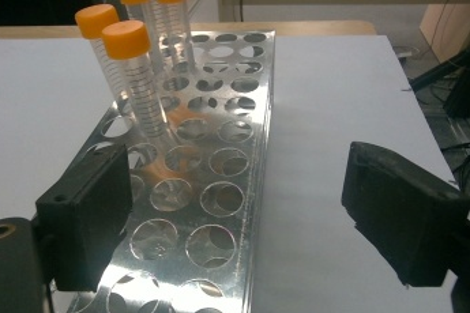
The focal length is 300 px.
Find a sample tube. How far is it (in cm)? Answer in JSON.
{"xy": [126, 36], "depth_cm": 13.0}
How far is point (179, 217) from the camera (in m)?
0.13
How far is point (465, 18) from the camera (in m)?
1.30
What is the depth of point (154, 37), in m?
0.20
